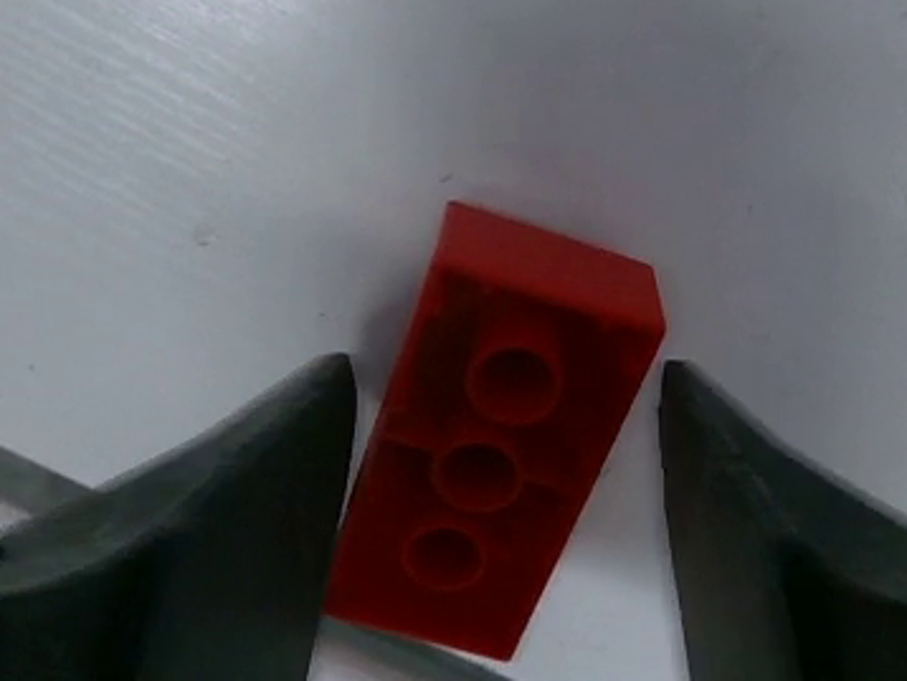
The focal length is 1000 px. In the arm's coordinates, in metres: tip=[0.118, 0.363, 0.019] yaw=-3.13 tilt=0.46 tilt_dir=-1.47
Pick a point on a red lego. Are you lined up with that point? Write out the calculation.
Red lego: at (538, 327)
Where the gripper would land: (504, 384)
Gap right in the picture: about 0.006 m
Gap up in the picture: about 0.017 m
Picture right, in the arm's axes = (cos(yaw), sin(yaw)) = (cos(-3.13), sin(-3.13)) = (-1.000, -0.012)
Picture up, in the arm's axes = (-sin(yaw), cos(yaw)) = (0.012, -1.000)
Move = gap right * picture right + gap up * picture up = 0.006 * (-1.000, -0.012) + 0.017 * (0.012, -1.000) = (-0.006, -0.017) m
New position = tip + move = (0.118, 0.363) + (-0.006, -0.017) = (0.112, 0.346) m
Distance to move = sqrt((-0.006)^2 + (-0.017)^2) = 0.018 m
Lined up (within 0.02 m)? 0.018 < 0.02, so yes
